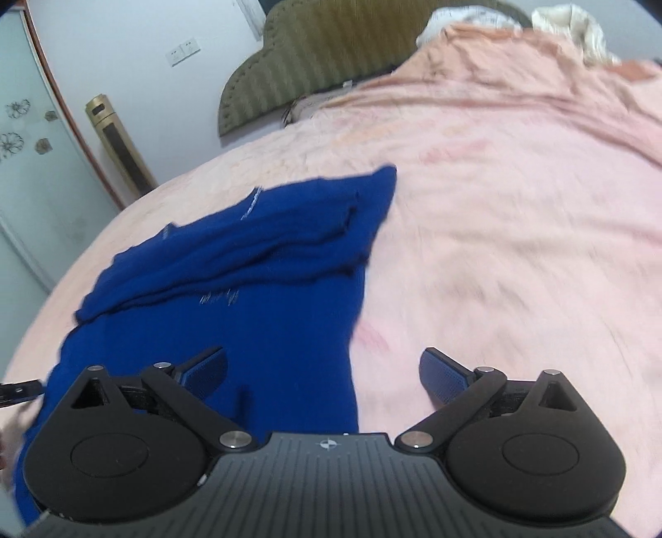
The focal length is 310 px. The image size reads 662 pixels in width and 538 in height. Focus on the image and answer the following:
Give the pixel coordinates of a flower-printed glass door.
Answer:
(29, 166)

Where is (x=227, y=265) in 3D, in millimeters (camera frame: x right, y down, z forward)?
(-91, -11, 273)

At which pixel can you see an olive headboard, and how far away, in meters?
[315,62], 1.253 meters

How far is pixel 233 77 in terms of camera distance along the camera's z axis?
48.54 inches

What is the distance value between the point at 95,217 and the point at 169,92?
74.5cm

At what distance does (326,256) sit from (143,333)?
7.67 inches

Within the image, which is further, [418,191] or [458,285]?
[418,191]

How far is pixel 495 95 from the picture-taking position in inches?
13.96

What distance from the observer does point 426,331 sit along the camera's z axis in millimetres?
159

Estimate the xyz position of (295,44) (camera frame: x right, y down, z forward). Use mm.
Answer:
(-155, -1126, 1182)

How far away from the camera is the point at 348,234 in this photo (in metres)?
0.240

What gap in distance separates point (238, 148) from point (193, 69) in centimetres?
93.4

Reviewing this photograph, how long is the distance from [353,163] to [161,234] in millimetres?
317

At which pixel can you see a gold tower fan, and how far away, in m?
(120,145), 1.112 m

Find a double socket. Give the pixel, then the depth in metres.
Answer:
(183,52), 1.119 metres

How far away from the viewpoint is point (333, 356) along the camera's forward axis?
0.555 feet

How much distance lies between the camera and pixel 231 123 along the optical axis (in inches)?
53.96

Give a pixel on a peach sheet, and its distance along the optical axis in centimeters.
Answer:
(517, 215), 19.2 centimeters

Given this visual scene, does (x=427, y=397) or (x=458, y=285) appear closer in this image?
(x=427, y=397)

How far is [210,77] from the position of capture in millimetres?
1232

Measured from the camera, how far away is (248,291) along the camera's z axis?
0.246 m

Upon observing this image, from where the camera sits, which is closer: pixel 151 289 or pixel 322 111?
pixel 151 289
